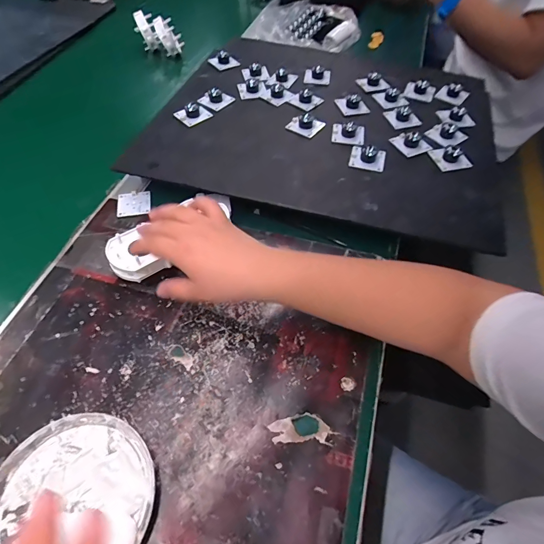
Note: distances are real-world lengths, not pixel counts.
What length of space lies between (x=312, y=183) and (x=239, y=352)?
0.770 feet

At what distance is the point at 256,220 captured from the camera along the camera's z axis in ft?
1.554

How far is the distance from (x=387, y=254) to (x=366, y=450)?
0.733ft

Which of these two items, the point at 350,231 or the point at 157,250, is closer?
the point at 157,250

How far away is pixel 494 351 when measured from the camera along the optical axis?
0.261m

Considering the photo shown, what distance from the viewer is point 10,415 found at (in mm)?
327

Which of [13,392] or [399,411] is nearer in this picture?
[13,392]

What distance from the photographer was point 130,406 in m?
0.330

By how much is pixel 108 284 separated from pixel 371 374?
302 millimetres

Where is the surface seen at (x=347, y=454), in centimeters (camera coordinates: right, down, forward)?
(6.5, 15.7, 30.7)

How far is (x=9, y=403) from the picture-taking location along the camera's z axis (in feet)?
1.088

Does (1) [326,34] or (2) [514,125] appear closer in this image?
(1) [326,34]

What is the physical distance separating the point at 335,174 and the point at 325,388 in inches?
10.80

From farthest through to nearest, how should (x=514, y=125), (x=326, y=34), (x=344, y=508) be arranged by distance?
1. (x=514, y=125)
2. (x=326, y=34)
3. (x=344, y=508)

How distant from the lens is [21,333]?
371 millimetres

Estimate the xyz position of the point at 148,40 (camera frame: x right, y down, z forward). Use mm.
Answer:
(-250, -467, 722)

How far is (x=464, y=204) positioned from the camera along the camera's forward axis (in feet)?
1.438

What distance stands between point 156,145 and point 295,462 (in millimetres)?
420

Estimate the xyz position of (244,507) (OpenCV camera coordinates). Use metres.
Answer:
(-0.022, 0.189, 0.287)

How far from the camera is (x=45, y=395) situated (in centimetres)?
33.6

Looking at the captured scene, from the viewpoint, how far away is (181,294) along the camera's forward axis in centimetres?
33.4

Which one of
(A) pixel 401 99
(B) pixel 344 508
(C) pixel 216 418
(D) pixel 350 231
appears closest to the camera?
(B) pixel 344 508

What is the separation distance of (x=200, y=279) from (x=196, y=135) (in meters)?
0.280
